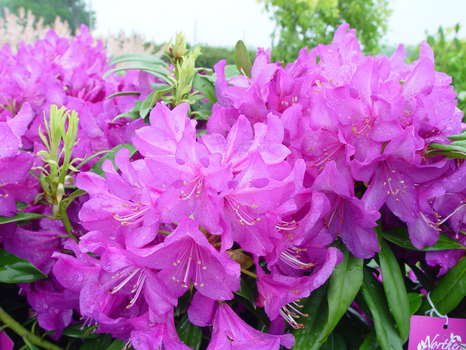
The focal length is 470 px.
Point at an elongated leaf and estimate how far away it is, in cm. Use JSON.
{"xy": [394, 289], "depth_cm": 34.8}
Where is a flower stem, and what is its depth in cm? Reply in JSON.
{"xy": [67, 223], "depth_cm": 37.3}
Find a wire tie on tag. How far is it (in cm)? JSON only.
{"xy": [435, 311], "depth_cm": 35.7}
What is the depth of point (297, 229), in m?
0.319
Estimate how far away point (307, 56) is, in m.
0.419
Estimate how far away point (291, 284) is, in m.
0.318
